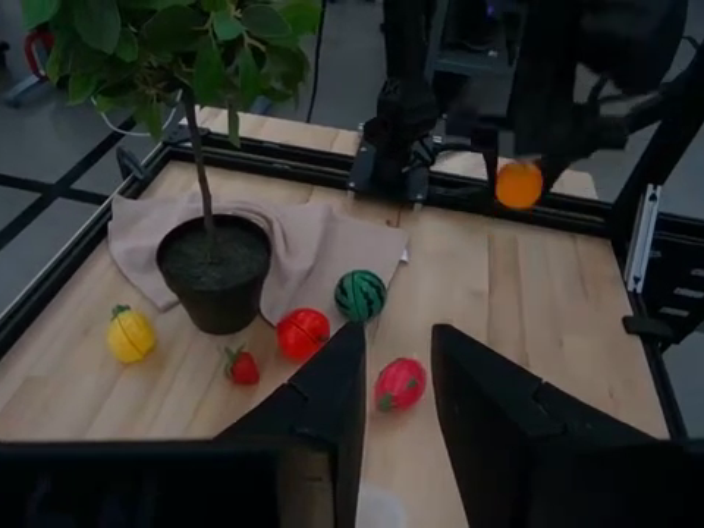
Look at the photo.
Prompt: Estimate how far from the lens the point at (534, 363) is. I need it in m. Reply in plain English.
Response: Looking through the camera, the point at (534, 363) is about 0.563 meters away.

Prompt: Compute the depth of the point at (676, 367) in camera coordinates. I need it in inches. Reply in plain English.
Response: In camera coordinates, the point at (676, 367) has a depth of 64.2 inches.

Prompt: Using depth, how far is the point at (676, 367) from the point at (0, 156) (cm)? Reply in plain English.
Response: As the crow flies, the point at (676, 367) to the point at (0, 156) is 287.4 centimeters.

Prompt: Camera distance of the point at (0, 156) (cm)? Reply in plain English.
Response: The range from the camera to the point at (0, 156) is 212.1 centimeters.

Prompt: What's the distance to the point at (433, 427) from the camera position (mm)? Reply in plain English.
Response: The point at (433, 427) appears at a camera distance of 495 millimeters.

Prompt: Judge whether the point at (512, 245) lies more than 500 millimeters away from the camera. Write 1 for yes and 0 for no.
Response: 1

